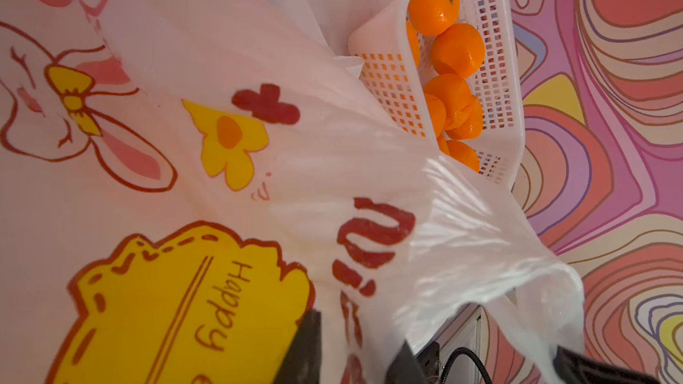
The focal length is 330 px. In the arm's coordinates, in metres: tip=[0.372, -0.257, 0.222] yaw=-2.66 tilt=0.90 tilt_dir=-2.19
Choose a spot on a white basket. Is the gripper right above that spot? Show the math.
White basket: at (401, 96)
Where the gripper would land: (347, 330)
Offset right in the image ≈ 0.222 m
Offset up in the image ≈ 0.073 m
Image right, in the arm's axes = (cos(yaw), sin(yaw)) = (cos(-2.66), sin(-2.66)) = (-0.886, -0.463)
Image up, in the arm's axes = (-sin(yaw), cos(yaw)) = (0.463, -0.886)
Move = offset right × image right + offset up × image up = 0.222 × (-0.886, -0.463) + 0.073 × (0.463, -0.886) = (-0.163, -0.167) m
Target = tip + move = (0.372, -0.257) + (-0.163, -0.167) = (0.209, -0.424) m
Length of the move = √((-0.163)² + (-0.167)²) = 0.233 m
Lined up (within 0.02 m)? 0.233 ≥ 0.02, so no
